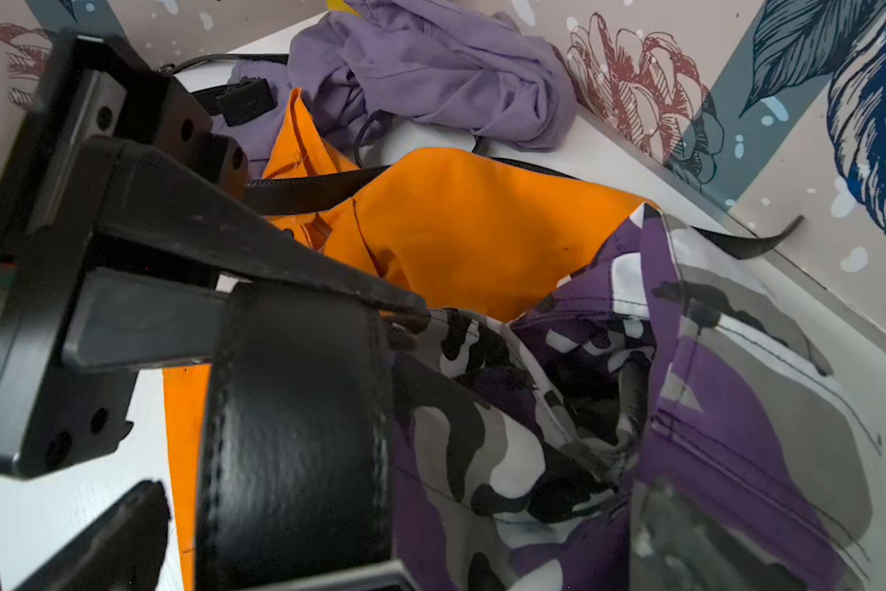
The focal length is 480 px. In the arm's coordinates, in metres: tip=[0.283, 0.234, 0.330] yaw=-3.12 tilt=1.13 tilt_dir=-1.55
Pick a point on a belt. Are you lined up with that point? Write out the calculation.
Belt: pixel (293, 422)
Going straight down, the gripper lands at: (405, 503)
Error right in the image ~ -0.022 m
Error up in the image ~ 0.010 m
Image right, in the arm's axes = (cos(yaw), sin(yaw)) = (cos(-3.12), sin(-3.12)) = (-1.000, -0.022)
Image up, in the arm's axes = (-sin(yaw), cos(yaw)) = (0.022, -1.000)
Move = error right * image right + error up * image up = -0.022 * (-1.000, -0.022) + 0.010 * (0.022, -1.000) = (0.022, -0.010) m
Goal = tip + move = (0.283, 0.234) + (0.022, -0.010) = (0.305, 0.224) m
Distance to move = sqrt(0.022**2 + (-0.010)**2) = 0.024 m
Lined up (within 0.02 m)? 0.024 >= 0.02, so no
